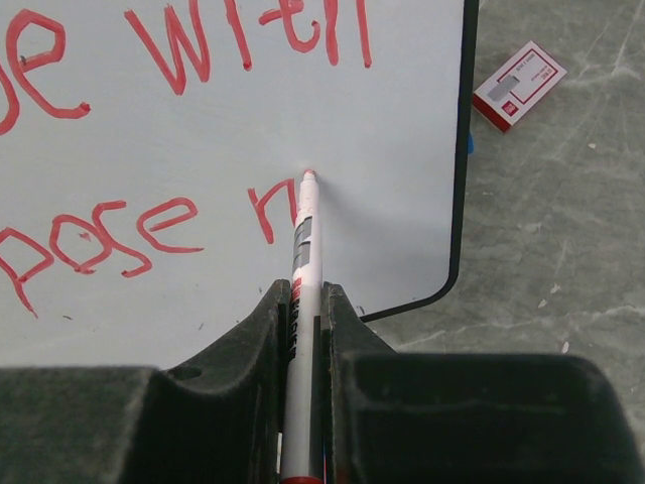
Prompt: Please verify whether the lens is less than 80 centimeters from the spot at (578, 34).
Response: Yes

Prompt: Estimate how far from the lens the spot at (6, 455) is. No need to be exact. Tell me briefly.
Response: Approximately 3 centimeters.

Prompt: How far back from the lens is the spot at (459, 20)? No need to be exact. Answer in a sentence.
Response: I'd estimate 16 centimeters.

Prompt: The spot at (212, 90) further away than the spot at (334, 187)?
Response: No

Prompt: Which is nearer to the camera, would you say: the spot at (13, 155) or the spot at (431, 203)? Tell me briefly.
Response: Should be the spot at (13, 155).

